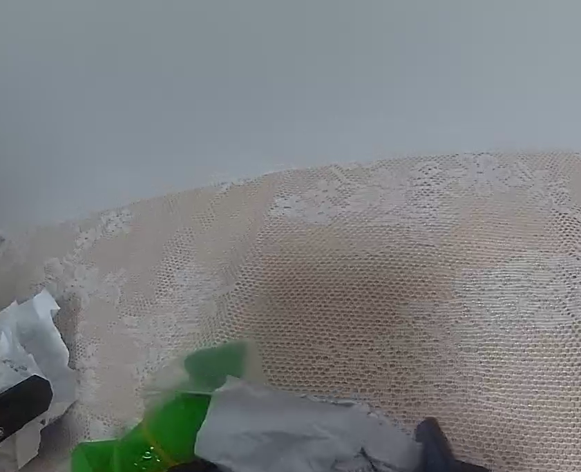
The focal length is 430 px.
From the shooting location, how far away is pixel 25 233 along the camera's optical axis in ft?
1.15

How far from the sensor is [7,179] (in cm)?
30.2

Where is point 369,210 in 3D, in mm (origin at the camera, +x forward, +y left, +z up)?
(218, -41, 14)

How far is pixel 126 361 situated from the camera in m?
0.21

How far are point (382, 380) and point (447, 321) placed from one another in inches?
1.46

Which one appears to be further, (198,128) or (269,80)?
(198,128)

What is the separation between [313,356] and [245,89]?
0.14 metres

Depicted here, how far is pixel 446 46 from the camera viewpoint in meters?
0.18

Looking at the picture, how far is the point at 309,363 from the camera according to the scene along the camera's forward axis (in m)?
0.17

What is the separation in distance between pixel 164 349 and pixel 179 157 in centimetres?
12.5

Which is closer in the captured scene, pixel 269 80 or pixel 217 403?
pixel 217 403

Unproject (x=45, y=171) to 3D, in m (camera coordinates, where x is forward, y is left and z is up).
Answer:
(0.292, 0.190, 0.058)

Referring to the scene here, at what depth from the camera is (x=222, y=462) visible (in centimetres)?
8.8

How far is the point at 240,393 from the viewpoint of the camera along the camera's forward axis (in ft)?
0.32

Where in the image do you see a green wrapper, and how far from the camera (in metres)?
(163, 441), 0.120 metres

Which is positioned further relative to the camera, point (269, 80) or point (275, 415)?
point (269, 80)

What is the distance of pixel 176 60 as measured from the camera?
0.22 m

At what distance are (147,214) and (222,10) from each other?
5.88 inches
